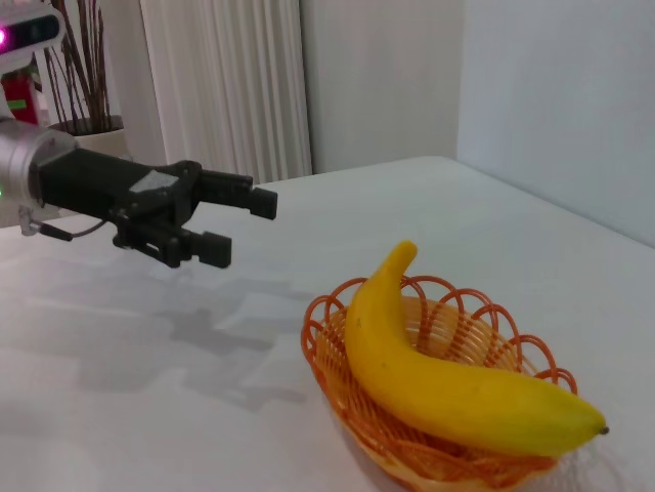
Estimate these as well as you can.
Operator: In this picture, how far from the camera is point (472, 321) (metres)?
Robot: 0.385 metres
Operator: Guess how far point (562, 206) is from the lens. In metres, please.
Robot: 0.636 metres
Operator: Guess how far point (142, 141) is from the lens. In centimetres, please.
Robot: 192.0 centimetres
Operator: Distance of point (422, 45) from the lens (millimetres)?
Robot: 1185 millimetres
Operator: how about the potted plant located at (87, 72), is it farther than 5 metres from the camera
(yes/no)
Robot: No
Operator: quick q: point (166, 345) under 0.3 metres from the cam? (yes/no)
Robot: No
